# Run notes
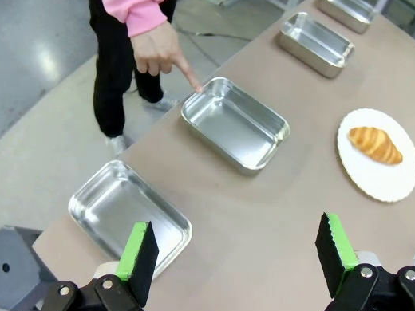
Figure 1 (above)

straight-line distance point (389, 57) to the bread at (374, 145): 0.392 meters.
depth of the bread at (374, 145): 0.532 meters.
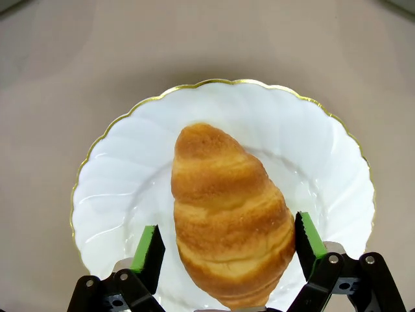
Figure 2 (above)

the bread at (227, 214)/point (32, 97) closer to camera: The bread at (227, 214).
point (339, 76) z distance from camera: 0.130 meters.
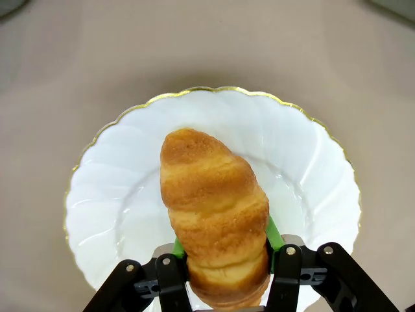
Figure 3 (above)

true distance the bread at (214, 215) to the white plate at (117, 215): 0.079 meters.
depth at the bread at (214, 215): 0.108 meters.
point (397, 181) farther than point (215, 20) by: 0.035 meters.
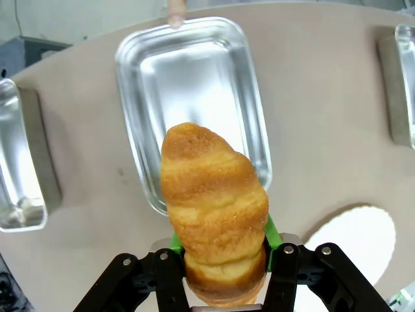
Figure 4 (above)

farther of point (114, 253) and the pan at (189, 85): Point (114, 253).
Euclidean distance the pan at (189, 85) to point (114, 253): 0.248 meters.
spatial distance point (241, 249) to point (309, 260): 0.034 meters.
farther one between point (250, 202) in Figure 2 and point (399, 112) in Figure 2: Point (399, 112) in Figure 2.
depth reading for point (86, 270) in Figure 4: 0.303 meters.
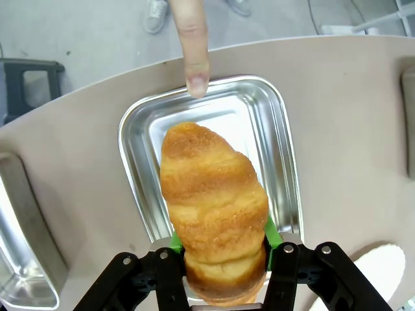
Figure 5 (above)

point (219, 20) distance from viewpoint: 1.010 meters.
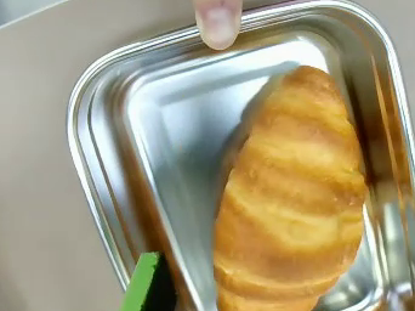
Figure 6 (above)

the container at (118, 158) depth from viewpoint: 0.196 meters.
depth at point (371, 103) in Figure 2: 0.134 meters.
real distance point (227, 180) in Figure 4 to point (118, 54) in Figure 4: 0.172 meters.
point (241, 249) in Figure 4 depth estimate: 0.102 meters.
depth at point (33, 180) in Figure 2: 0.151 meters.
